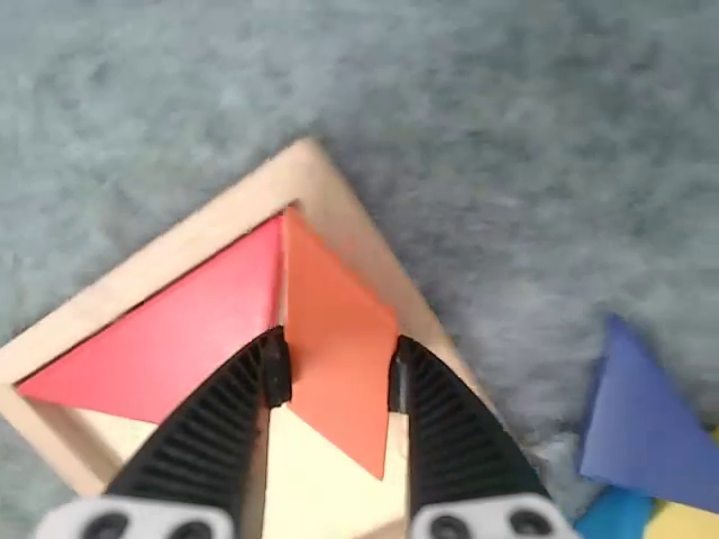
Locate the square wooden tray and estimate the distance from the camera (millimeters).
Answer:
(337,197), 123 millimeters

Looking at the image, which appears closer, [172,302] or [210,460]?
[210,460]

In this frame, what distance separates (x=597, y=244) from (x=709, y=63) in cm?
4.5

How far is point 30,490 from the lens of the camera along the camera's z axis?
0.177m

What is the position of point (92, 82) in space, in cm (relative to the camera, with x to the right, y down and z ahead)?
(-6.4, -4.5, 12.7)

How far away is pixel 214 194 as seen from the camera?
0.434ft

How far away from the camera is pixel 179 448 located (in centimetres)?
8.7

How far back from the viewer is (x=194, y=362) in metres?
0.139

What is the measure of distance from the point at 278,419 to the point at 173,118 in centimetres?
8.9

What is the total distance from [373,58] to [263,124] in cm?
3.0

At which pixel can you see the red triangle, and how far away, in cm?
[181, 337], 13.7 cm

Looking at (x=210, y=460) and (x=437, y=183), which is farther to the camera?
(x=437, y=183)

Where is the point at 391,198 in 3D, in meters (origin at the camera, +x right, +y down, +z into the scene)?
(0.010, -0.017, 0.128)

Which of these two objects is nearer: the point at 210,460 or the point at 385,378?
the point at 210,460

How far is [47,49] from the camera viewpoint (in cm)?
12.6

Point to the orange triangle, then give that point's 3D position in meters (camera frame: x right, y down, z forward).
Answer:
(328,298), at (-0.006, 0.008, 0.120)

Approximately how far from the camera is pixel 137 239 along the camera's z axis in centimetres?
13.9

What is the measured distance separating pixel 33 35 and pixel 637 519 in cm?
20.1

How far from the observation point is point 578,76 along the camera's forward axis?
11.4 cm

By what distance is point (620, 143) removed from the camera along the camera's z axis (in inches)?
4.62
